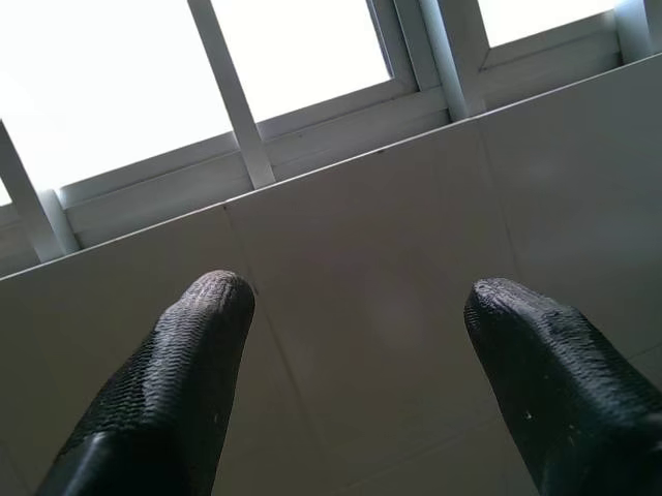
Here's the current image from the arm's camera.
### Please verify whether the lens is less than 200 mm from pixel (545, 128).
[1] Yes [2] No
2

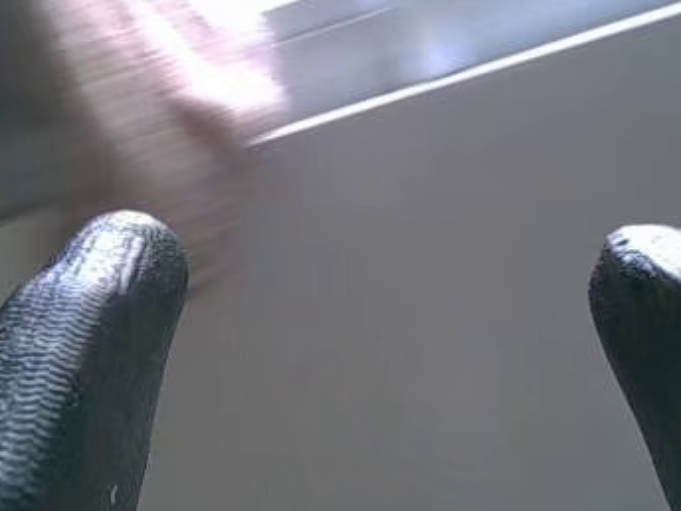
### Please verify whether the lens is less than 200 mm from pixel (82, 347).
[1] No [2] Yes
2

